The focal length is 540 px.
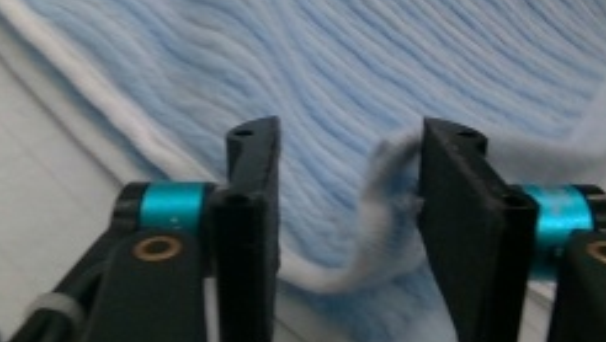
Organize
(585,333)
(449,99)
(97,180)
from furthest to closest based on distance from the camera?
(449,99) → (97,180) → (585,333)

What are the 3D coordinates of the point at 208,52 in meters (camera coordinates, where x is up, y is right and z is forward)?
(0.036, -0.029, 0.161)

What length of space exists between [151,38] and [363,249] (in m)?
0.097

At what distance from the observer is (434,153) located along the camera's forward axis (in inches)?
3.85

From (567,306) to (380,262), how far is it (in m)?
0.042

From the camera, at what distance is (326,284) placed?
10.5cm

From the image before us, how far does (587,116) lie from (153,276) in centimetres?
18.8

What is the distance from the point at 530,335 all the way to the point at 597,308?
7.6 centimetres

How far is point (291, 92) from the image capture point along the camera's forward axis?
163 mm

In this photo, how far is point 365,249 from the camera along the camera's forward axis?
108 millimetres

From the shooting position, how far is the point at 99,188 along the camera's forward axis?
135mm

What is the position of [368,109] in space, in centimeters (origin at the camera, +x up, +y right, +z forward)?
(2.0, 2.1, 17.2)

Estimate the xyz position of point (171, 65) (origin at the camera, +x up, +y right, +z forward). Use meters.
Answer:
(0.032, -0.039, 0.157)

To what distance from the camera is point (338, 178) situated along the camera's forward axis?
0.464ft

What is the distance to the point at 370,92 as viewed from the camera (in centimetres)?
17.6

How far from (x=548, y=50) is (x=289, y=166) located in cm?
13.9

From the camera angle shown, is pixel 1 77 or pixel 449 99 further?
pixel 449 99

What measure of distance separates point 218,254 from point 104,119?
0.276ft

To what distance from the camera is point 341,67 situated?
0.587 feet

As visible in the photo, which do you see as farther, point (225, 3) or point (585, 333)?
point (225, 3)

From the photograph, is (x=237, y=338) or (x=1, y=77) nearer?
(x=237, y=338)

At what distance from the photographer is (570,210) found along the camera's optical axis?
8.0cm

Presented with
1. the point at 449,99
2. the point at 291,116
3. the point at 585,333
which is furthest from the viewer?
the point at 449,99
